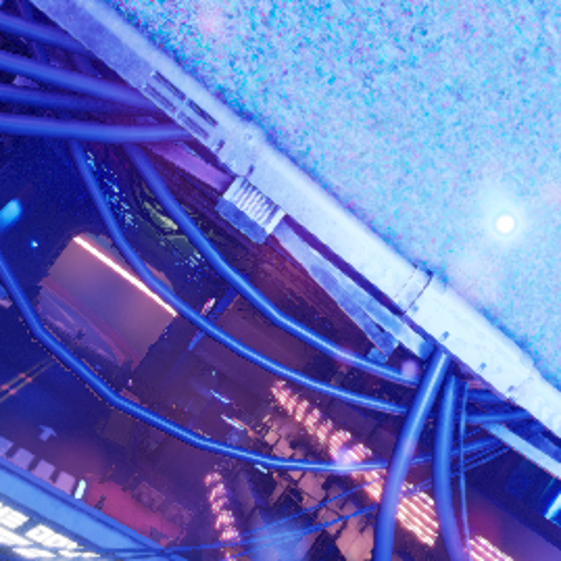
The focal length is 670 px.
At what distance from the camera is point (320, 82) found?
13.6ft

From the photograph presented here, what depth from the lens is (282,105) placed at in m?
4.16

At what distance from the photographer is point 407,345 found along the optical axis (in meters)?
6.97

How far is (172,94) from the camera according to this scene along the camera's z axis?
13.1 feet

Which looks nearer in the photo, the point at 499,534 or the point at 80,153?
the point at 80,153

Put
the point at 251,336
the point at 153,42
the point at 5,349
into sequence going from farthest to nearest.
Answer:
the point at 5,349 > the point at 251,336 > the point at 153,42

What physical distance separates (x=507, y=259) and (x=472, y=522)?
29.9 ft

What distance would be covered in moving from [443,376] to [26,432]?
32.7 metres

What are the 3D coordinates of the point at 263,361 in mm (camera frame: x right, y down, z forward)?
(-128, 793, 6315)

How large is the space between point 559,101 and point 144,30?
2457 millimetres

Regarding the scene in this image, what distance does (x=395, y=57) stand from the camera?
13.6 feet

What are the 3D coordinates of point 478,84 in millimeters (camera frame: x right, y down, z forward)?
(1225, -1152, 4196)

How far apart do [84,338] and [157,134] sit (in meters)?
76.6

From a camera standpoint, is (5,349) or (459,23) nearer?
(459,23)

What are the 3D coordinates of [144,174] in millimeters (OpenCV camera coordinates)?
(-1115, -849, 6326)

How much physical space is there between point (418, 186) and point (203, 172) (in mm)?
1649

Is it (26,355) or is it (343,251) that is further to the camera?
(26,355)

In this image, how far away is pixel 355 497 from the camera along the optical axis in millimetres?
16631

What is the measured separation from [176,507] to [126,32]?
33486 mm

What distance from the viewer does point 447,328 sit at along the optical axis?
418 cm

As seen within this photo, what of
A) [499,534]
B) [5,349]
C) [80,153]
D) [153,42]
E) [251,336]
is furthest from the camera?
[5,349]

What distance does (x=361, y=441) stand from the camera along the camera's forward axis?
54.7 ft

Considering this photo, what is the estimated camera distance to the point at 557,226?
433 centimetres
